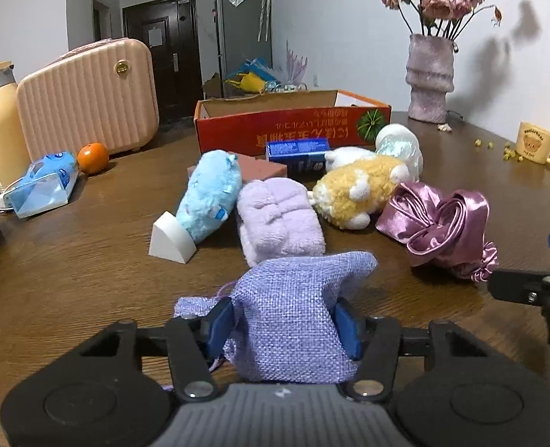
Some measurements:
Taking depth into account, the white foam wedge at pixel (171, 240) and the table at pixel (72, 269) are 5 inches apart.
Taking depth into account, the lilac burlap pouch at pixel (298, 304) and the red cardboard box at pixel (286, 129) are 14 inches apart.
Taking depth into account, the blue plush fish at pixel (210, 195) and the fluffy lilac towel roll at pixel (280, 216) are 2 inches apart.
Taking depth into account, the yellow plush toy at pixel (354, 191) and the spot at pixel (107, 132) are 20 inches apart.
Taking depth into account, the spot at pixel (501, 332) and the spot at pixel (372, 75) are 54 inches apart.
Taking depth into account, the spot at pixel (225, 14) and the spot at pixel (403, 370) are 128 inches apart.
